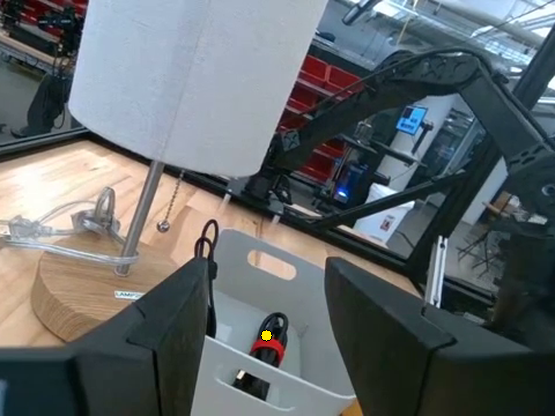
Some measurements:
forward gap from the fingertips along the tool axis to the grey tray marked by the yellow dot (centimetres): 20.7
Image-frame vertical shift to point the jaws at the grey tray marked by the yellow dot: down
